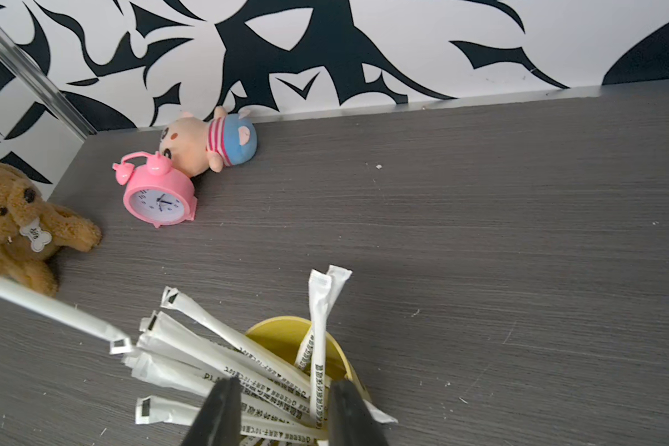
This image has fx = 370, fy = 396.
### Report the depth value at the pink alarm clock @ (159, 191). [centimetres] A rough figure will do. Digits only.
57

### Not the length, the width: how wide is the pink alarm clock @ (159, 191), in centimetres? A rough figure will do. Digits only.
10

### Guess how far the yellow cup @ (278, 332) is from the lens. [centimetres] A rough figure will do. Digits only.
32

